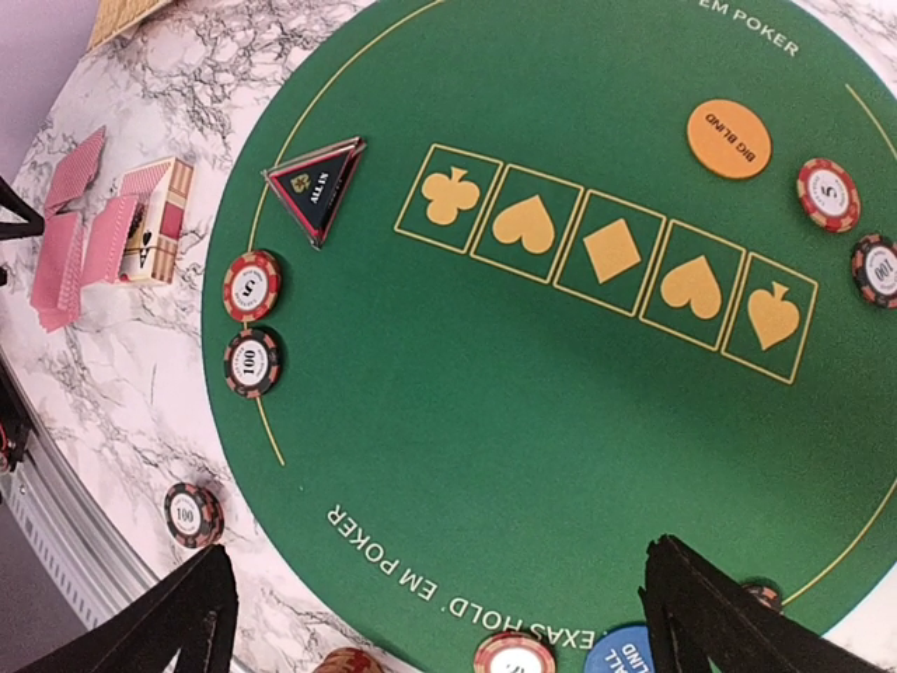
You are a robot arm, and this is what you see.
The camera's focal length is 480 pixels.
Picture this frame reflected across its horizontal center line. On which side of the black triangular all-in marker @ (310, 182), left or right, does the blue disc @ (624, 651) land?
right
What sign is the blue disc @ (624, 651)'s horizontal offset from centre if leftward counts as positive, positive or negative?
negative
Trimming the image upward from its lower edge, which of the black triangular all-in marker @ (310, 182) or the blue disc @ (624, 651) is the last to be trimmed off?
the black triangular all-in marker
